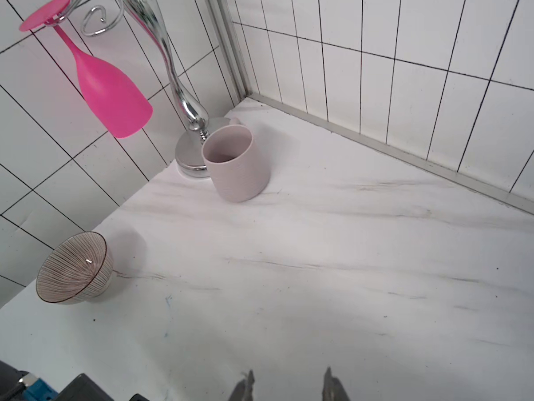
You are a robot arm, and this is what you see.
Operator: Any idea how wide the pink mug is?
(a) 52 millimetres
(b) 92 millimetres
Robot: (b) 92 millimetres
